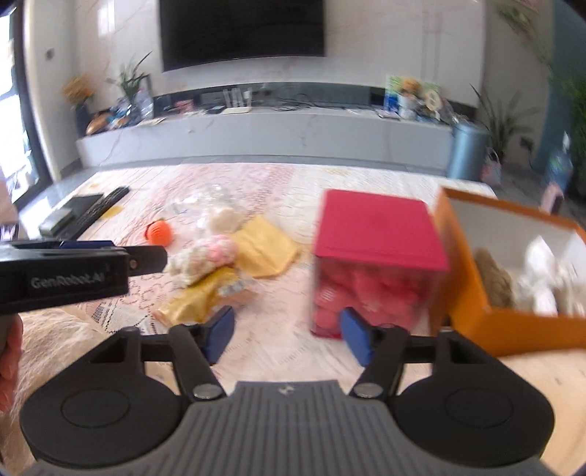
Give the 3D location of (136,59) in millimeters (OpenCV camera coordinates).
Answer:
(-1235, -1516, 1547)

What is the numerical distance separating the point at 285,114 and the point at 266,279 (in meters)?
1.517

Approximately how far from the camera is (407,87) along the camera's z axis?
147.8 cm

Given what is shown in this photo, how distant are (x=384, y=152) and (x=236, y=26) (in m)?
1.308

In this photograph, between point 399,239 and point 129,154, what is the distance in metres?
2.320

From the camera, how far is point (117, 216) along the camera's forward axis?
491mm

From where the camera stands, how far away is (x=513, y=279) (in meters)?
0.331

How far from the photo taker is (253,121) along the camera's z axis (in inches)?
64.59

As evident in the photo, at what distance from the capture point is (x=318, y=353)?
268 mm

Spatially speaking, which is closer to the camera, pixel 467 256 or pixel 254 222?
pixel 467 256

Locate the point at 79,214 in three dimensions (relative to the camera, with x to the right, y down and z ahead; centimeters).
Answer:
(-48.3, -7.6, 48.9)

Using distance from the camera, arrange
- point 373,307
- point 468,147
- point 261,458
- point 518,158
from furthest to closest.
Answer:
point 518,158, point 468,147, point 373,307, point 261,458

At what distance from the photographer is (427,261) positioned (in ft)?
0.672

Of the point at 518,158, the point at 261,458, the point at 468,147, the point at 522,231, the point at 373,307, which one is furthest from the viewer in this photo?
the point at 518,158

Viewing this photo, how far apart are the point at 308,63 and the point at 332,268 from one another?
1.832 m

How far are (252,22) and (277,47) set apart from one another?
25.2 centimetres

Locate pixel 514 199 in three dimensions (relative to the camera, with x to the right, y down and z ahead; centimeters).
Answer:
(150.7, -32.8, 135.9)

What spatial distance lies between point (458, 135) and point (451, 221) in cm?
151.5

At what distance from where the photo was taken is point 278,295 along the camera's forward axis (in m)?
0.332

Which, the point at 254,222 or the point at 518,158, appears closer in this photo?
the point at 254,222

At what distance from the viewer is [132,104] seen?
1.719 meters

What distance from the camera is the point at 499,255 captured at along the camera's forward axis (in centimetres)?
33.5
